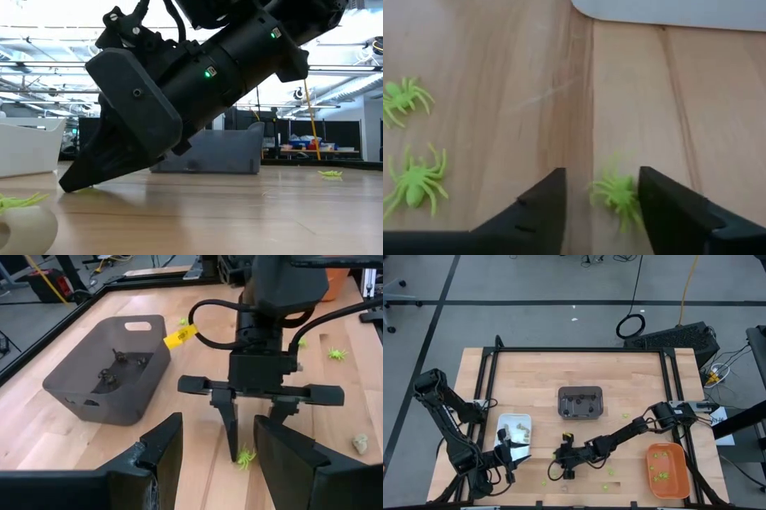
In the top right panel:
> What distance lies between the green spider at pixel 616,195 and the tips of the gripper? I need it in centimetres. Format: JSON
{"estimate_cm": 0.9}
